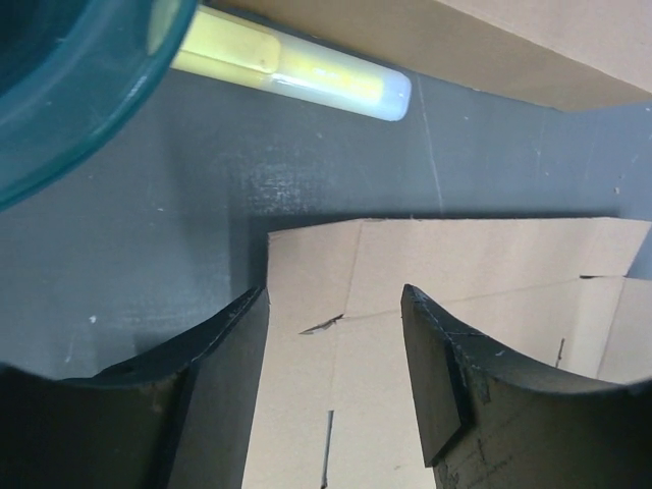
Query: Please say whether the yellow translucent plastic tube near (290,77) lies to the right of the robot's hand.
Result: no
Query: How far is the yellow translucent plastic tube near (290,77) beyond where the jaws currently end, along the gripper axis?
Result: Approximately 7.5 centimeters.
